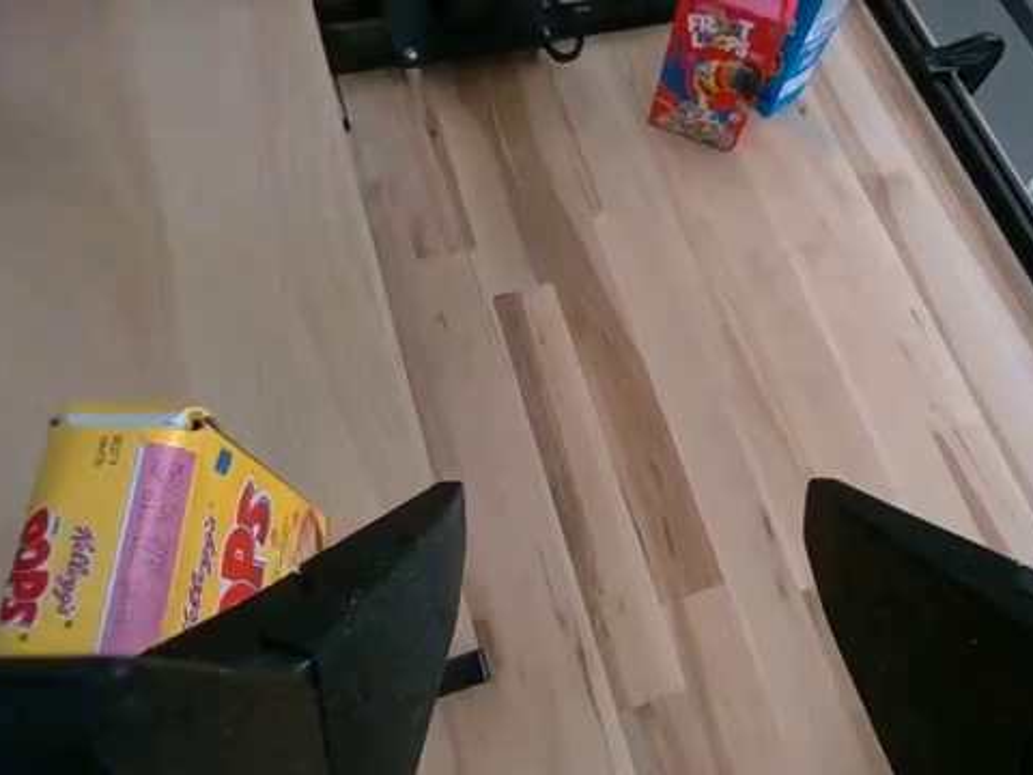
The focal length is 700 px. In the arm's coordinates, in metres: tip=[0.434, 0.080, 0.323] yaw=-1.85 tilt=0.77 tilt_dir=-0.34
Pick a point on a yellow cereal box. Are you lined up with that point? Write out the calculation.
Yellow cereal box: at (168, 526)
Where the gripper would land if lowered straight down: (563, 641)
Error right in the picture ≈ -0.103 m
Error up in the picture ≈ 0.007 m
Picture right, in the arm's axes = (cos(yaw), sin(yaw)) = (cos(-1.85), sin(-1.85)) = (-0.276, -0.961)
Picture up, in the arm's axes = (-sin(yaw), cos(yaw)) = (0.961, -0.276)
Move = error right × picture right + error up × picture up = -0.103 × (-0.276, -0.961) + 0.007 × (0.961, -0.276) = (0.035, 0.097) m
New position = tip + move = (0.434, 0.080) + (0.035, 0.097) = (0.469, 0.177) m
Distance to move = √(0.035² + 0.097²) = 0.103 m
Lined up (within 0.02 m)? 0.103 ≥ 0.02, so no
